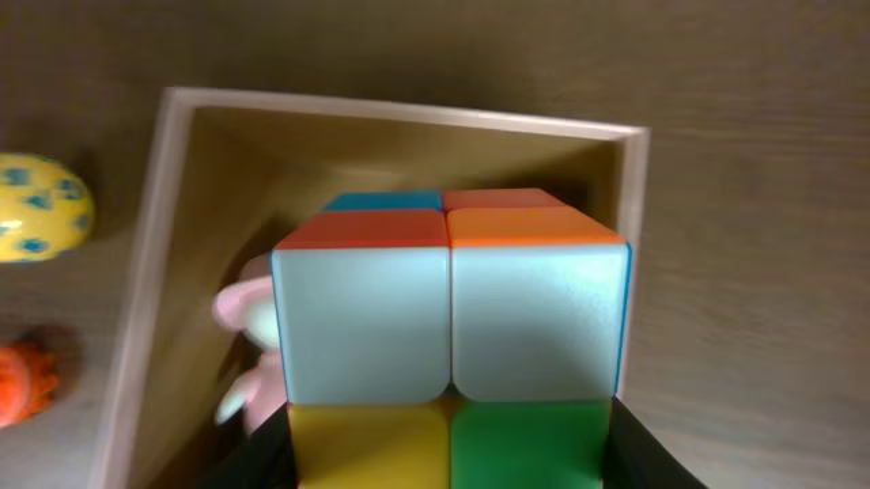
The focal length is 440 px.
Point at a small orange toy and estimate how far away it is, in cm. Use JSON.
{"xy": [29, 379], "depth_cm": 27.6}
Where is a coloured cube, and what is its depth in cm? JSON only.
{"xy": [541, 262], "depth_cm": 5.9}
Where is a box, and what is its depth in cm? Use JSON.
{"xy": [258, 154], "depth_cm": 24.8}
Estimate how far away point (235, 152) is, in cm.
22.8
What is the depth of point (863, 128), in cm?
24.4
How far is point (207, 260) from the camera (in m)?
0.22
